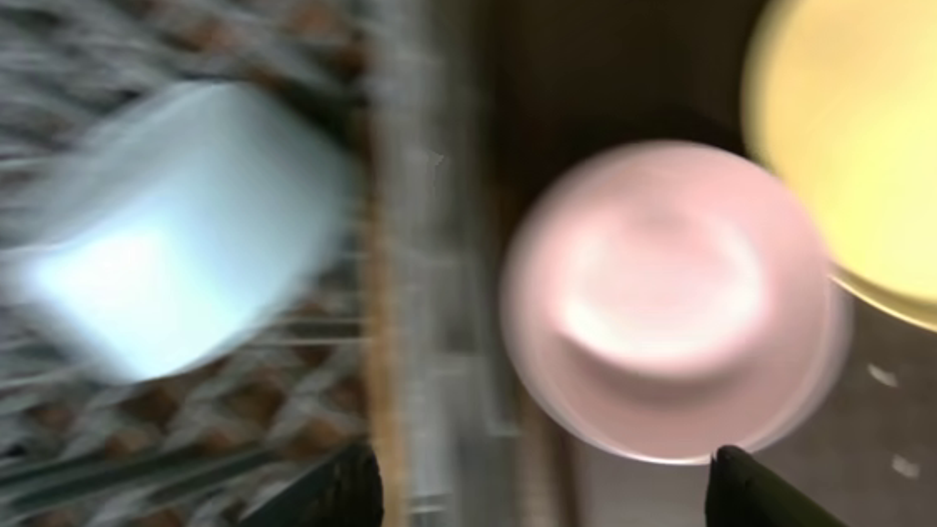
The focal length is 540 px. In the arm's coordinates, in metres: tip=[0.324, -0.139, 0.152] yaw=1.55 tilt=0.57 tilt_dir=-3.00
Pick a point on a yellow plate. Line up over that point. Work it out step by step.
Yellow plate: at (904, 102)
Spot straight below the gripper: (564, 405)
Offset right in the image ≈ 0.149 m
Offset up in the image ≈ 0.129 m
Image right, in the arm's axes = (cos(yaw), sin(yaw)) = (cos(1.55), sin(1.55)) = (0.021, 1.000)
Image up, in the arm's axes = (-sin(yaw), cos(yaw)) = (-1.000, 0.021)
Move = offset right × image right + offset up × image up = 0.149 × (0.021, 1.000) + 0.129 × (-1.000, 0.021) = (-0.126, 0.152) m
Goal = tip + move = (0.324, -0.139) + (-0.126, 0.152) = (0.198, 0.013) m
Length of the move = √((-0.126)² + 0.152²) = 0.197 m
Lined up already (within 0.02 m)? 0.197 ≥ 0.02, so no
